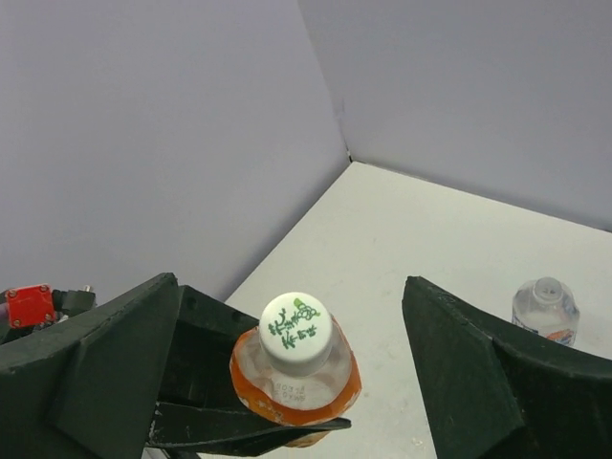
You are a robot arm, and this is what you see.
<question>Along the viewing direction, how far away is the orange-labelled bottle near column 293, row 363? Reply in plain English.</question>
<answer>The orange-labelled bottle near column 293, row 363 has a depth from the camera of 16.4 centimetres.</answer>
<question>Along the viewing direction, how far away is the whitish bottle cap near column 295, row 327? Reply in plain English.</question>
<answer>The whitish bottle cap near column 295, row 327 has a depth from the camera of 16.5 centimetres.</answer>
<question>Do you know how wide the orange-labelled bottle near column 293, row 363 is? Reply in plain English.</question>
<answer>To fit around the orange-labelled bottle near column 293, row 363, the fingers should spread 6.2 centimetres.</answer>
